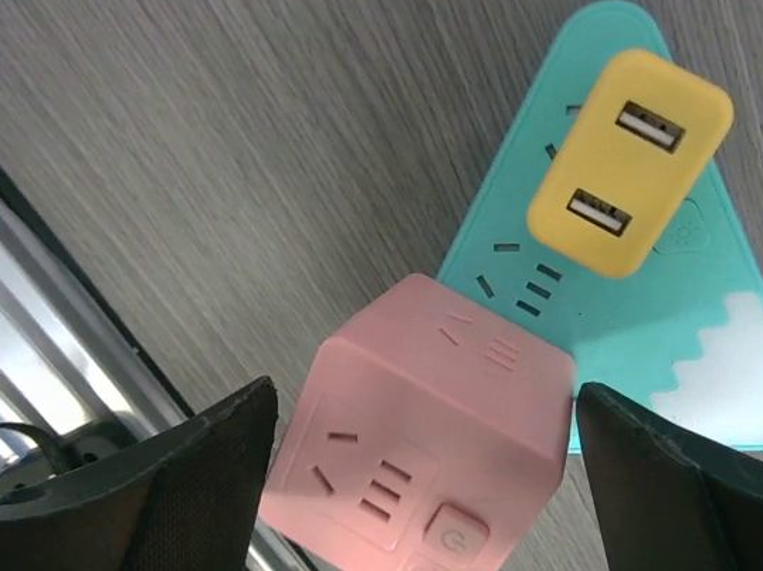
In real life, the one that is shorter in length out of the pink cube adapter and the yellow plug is the yellow plug.
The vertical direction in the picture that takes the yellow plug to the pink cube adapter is down.
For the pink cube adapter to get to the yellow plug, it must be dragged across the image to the right.
